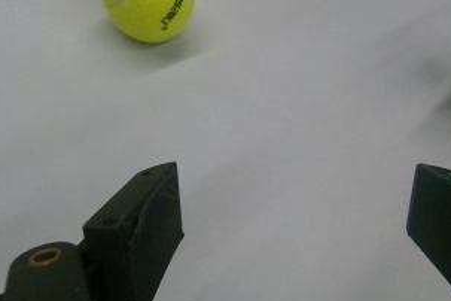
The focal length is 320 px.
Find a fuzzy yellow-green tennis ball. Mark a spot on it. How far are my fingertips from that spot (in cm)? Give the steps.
Where the fingertips would meet: pixel (290, 184), depth ≈ 11.2 cm
Fuzzy yellow-green tennis ball: pixel (151, 20), depth ≈ 21.9 cm
Ahead = object depth − fingertip depth = 21.9 − 11.2 = 10.7 cm
Right of the fingertips ≈ -8.6 cm
Down from the fingertips ≈ -11.0 cm
Straight-line distance = √(ahead² + right² + down²) = √(10.7² + (-8.6)² + (-11.0)²) = 17.6 cm
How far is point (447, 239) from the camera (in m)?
0.08
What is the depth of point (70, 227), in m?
0.18
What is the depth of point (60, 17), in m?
0.25
